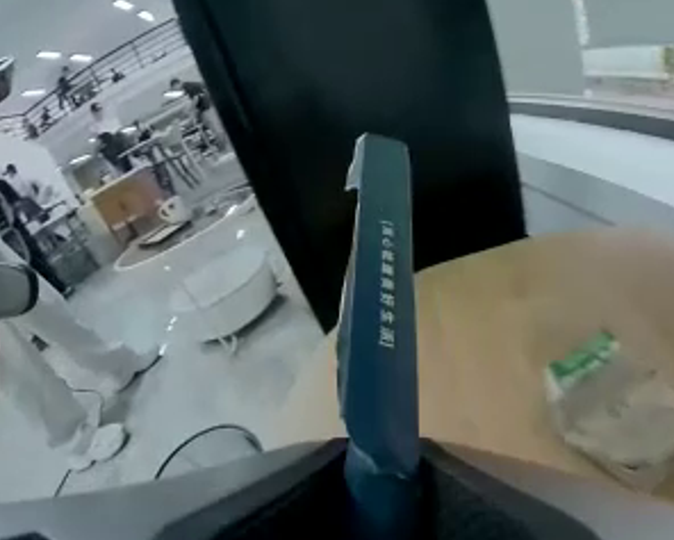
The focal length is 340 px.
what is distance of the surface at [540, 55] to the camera About 813 millimetres
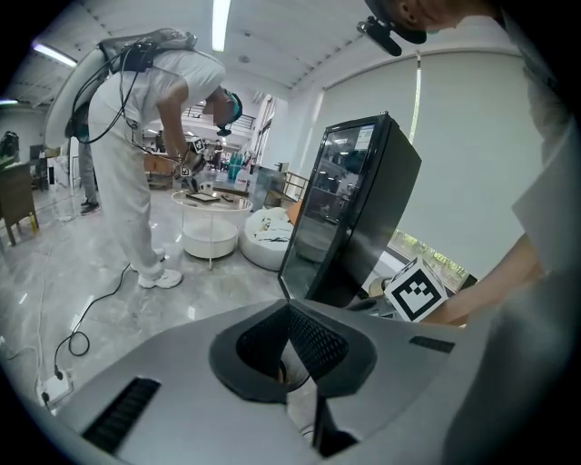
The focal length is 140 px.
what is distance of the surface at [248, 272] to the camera About 970 millimetres
